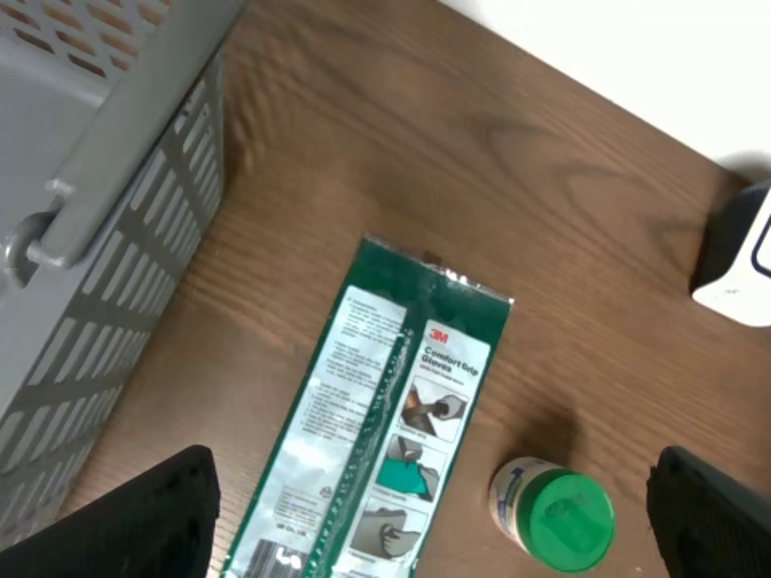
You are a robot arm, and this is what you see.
**If a hand at the photo's centre reaches for the grey basket located at (69,177), does it go right or left?**
left

**Is the grey basket located at (69,177) closer to the image's right edge than to its left edge?**
no

